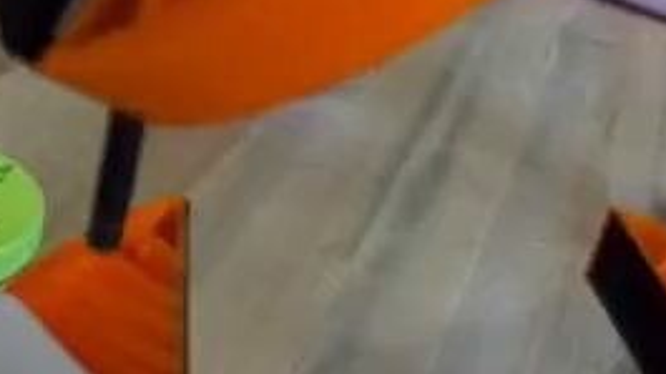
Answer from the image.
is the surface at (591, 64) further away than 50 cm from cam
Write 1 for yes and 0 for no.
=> 1
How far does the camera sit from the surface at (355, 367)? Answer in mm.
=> ~403 mm
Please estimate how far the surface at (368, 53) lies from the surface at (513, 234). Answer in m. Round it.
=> ~0.44 m
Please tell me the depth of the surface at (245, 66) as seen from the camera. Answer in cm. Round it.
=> ~9 cm
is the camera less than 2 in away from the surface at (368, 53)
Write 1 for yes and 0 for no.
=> 0
